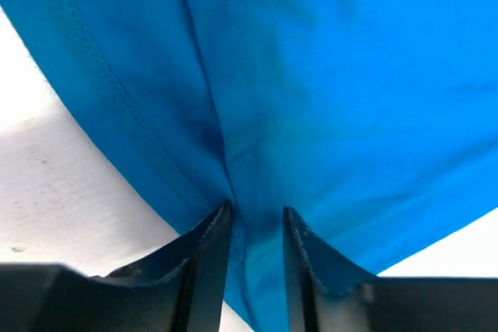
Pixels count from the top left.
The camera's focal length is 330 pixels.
Sideways, where's the blue cloth at (x=364, y=98) compared to the fingertips? (Unit: inches) Reply in plain English.
=> About 2 in right, I think.
